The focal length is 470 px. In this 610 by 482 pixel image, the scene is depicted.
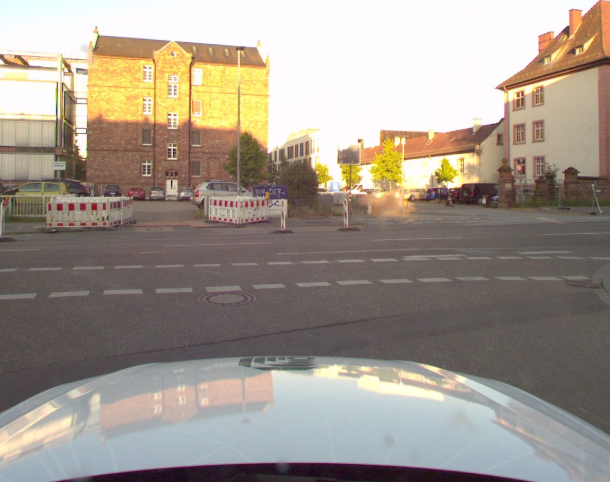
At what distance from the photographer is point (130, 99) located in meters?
53.6

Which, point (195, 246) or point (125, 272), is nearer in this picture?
point (125, 272)

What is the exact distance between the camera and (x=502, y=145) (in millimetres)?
52430

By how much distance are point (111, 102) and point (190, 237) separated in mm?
45810

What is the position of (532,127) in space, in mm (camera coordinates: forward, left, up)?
(44944, -21329, 10745)

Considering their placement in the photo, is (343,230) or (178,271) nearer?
(178,271)

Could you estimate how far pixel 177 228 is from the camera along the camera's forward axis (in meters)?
17.6

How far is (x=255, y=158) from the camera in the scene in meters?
52.4

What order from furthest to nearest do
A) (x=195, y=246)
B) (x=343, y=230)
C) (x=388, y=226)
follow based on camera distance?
(x=388, y=226) → (x=343, y=230) → (x=195, y=246)

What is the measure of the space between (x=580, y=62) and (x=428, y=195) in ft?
59.6

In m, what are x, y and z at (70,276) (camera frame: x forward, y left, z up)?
(7.24, 3.73, -0.55)

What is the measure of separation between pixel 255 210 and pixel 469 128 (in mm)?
45554

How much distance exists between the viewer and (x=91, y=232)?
52.7 feet

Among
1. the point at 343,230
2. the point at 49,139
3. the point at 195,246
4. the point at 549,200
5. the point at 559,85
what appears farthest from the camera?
the point at 49,139

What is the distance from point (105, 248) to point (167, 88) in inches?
1912

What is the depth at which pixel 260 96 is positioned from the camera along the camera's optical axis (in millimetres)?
58761

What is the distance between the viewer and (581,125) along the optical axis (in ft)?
132

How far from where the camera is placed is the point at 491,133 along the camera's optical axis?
51.8 m

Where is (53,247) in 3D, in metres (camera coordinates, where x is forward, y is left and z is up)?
(11.39, 6.37, -0.18)

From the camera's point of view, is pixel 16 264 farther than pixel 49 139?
No

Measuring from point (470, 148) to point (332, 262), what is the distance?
1901 inches

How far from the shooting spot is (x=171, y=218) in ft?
71.6

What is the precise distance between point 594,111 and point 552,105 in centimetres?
420
